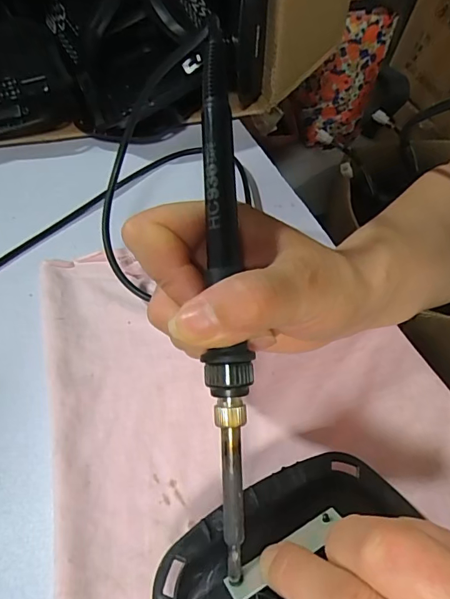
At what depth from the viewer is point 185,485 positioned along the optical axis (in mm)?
220

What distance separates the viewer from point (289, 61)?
462mm

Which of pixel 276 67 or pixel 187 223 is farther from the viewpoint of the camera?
pixel 276 67

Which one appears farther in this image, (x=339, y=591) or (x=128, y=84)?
(x=128, y=84)

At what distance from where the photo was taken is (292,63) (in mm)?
471

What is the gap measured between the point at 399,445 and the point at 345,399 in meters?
0.035

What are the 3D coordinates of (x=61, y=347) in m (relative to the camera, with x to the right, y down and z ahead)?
(-0.098, 0.029, 0.271)

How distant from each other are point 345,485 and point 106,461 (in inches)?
4.58

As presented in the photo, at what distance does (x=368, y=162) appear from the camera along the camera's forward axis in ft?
3.085

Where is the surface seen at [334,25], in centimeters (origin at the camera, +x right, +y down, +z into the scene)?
(12.9, -32.5, 53.5)

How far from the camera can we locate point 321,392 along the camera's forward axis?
0.255 metres

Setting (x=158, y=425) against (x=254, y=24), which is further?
(x=254, y=24)

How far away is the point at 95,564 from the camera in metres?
0.195

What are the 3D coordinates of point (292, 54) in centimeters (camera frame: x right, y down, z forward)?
(7.0, -25.2, 46.4)

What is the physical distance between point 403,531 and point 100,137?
1.374 ft

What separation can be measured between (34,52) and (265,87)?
24.0 centimetres

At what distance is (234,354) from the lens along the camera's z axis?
17.1 cm

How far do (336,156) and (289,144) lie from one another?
0.368 feet

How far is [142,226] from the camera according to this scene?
179 mm

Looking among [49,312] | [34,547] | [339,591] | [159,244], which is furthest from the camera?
[49,312]

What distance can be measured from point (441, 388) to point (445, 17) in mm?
1308

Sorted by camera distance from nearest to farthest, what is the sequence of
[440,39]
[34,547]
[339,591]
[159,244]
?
[339,591], [159,244], [34,547], [440,39]

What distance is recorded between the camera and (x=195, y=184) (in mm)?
427
